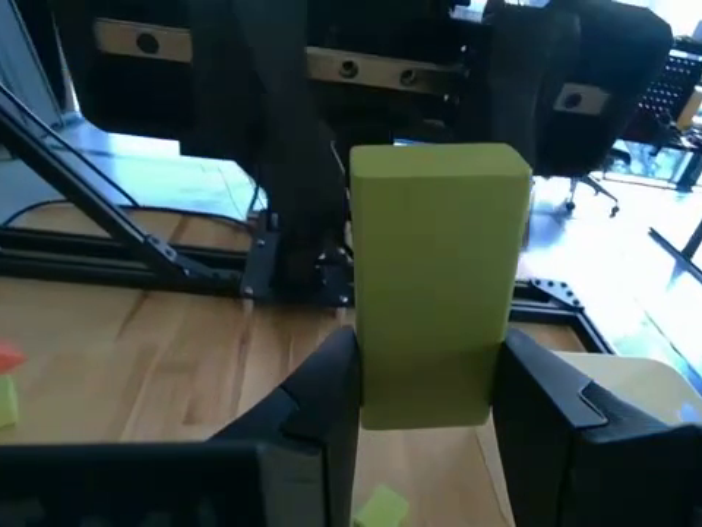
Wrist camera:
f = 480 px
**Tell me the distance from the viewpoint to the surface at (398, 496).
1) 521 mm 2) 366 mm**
2

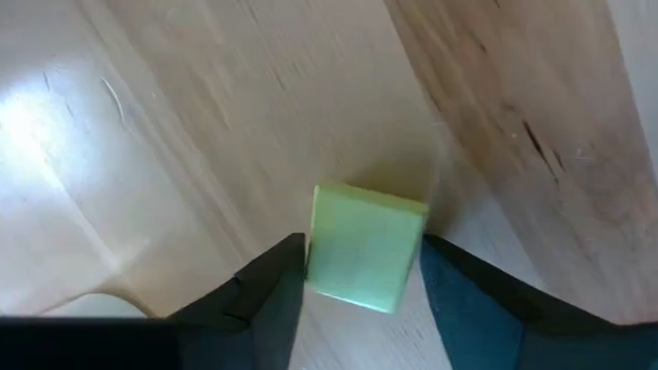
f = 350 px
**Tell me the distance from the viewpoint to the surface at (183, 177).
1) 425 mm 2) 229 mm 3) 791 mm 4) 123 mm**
4

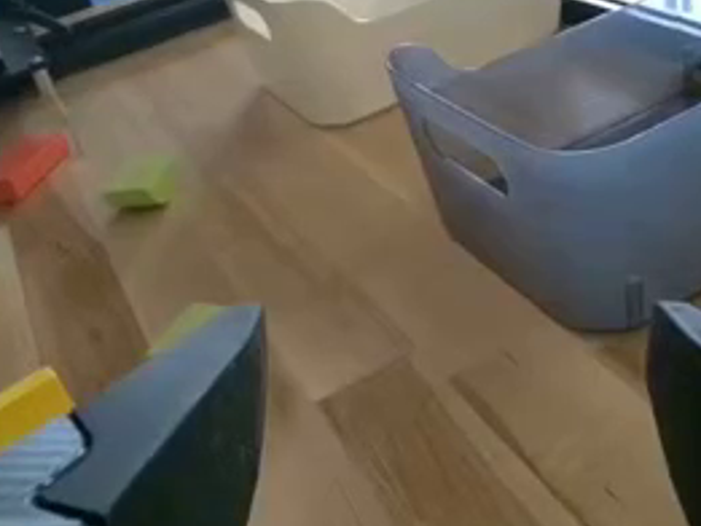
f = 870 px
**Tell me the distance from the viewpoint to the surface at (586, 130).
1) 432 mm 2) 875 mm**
1

